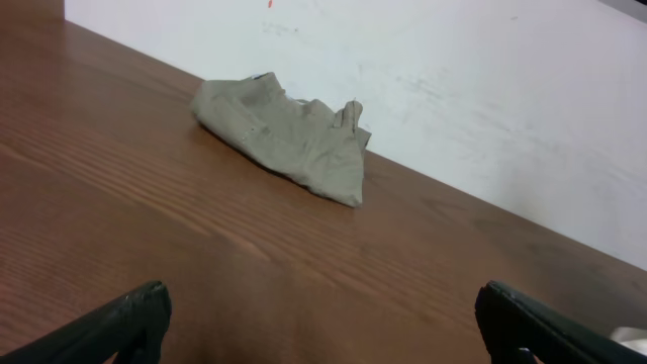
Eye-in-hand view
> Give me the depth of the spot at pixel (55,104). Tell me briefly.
Close to 39.4cm.
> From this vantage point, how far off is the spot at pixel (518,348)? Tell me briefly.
Somewhere near 8.2cm.
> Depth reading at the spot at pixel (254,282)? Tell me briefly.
Looks like 29.7cm.
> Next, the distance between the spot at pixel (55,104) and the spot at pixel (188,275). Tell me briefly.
Roughly 29.8cm.
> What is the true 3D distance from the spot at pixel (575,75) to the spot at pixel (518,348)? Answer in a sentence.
It's about 60.3cm.
